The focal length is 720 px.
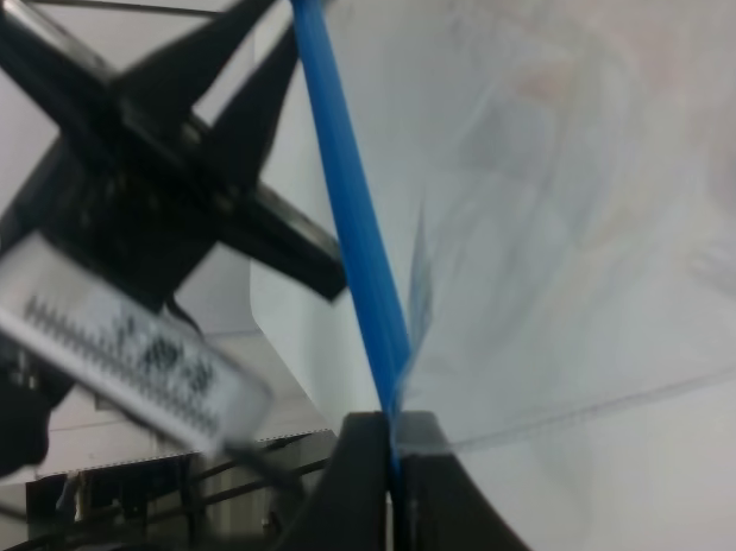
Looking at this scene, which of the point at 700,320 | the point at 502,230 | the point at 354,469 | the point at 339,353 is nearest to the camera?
the point at 354,469

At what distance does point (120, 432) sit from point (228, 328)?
0.611 meters

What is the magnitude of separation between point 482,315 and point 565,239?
73 mm

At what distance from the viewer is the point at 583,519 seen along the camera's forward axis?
346 millimetres

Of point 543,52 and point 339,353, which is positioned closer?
point 543,52

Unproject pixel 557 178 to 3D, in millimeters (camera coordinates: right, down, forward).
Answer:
(91, -47, 349)

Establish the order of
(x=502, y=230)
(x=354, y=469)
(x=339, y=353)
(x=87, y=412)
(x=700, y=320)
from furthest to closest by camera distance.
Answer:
1. (x=87, y=412)
2. (x=339, y=353)
3. (x=502, y=230)
4. (x=700, y=320)
5. (x=354, y=469)

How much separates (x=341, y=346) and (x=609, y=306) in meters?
0.304

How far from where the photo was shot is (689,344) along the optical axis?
0.291 metres

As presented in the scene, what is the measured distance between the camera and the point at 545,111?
1.157 feet

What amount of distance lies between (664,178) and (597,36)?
0.073 meters

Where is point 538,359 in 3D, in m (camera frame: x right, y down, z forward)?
(0.088, 0.043, 0.374)

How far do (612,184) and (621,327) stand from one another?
0.063 metres

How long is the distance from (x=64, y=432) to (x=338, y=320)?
0.973 metres

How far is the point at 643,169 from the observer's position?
0.302m

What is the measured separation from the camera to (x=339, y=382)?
2.004ft

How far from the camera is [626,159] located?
1.016ft

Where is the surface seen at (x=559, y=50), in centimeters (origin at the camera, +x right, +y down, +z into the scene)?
(8.9, -10.5, 34.1)

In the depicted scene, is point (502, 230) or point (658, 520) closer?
point (658, 520)

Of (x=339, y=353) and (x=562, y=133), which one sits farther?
(x=339, y=353)

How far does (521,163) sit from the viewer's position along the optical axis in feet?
1.220

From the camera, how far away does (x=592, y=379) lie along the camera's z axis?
344mm

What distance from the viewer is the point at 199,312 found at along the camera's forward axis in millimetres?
905
